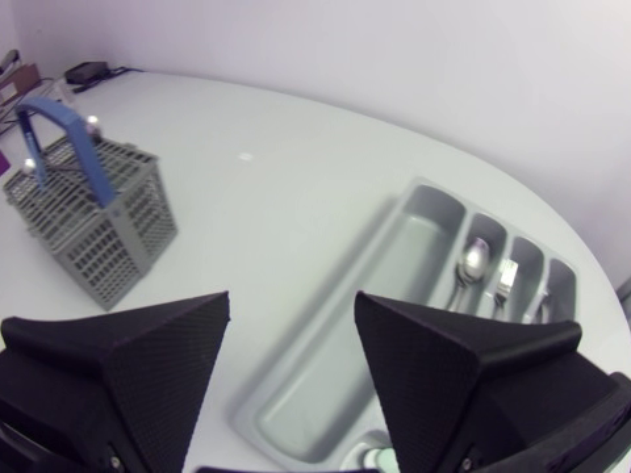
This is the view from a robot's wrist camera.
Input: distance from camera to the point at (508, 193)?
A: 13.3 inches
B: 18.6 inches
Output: B: 18.6 inches
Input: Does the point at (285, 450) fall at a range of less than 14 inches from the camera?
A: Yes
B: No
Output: A: Yes
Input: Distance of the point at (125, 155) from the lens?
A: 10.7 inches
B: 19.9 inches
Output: A: 10.7 inches
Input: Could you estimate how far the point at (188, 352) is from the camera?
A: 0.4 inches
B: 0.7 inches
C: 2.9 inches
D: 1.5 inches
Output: C: 2.9 inches
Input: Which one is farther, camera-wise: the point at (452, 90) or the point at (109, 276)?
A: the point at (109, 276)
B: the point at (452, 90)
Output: B: the point at (452, 90)
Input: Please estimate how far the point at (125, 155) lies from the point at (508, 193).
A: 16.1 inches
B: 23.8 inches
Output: B: 23.8 inches
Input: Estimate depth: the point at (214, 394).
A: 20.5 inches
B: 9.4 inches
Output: B: 9.4 inches
